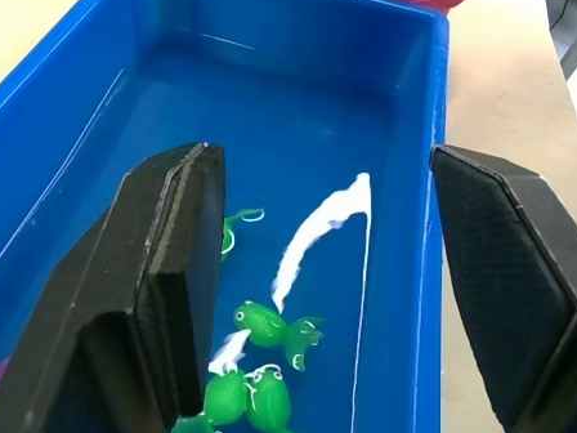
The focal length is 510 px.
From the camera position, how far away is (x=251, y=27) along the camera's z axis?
0.312m

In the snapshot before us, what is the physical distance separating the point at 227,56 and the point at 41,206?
15.4 cm

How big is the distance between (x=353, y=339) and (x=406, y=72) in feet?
0.548

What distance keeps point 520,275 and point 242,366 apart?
0.523ft

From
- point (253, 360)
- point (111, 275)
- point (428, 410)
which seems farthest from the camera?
point (253, 360)

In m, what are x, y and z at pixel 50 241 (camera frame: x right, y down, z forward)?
(-0.105, 0.011, 0.225)

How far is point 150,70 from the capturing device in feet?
1.034

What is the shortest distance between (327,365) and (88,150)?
16.3 centimetres

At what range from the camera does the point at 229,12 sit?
0.308 metres

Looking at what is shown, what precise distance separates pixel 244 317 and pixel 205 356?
0.471ft

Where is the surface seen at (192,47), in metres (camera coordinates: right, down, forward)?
(-0.063, -0.111, 0.326)

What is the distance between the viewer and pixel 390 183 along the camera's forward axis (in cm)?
26.6

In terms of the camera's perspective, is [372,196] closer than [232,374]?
No

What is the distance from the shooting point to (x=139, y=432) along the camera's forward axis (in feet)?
0.213

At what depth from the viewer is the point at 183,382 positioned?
0.219 ft

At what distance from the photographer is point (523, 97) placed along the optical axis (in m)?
0.397

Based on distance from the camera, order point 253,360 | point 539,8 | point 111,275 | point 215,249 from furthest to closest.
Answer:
point 539,8 > point 253,360 > point 215,249 > point 111,275

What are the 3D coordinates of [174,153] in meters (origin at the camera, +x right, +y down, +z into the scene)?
(-0.018, -0.010, 0.080)

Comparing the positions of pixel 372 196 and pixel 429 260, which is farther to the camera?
pixel 372 196

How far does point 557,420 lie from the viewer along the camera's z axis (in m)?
0.064

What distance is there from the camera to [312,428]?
19.8 cm

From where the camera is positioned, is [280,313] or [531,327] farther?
[280,313]

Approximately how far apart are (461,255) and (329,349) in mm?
146
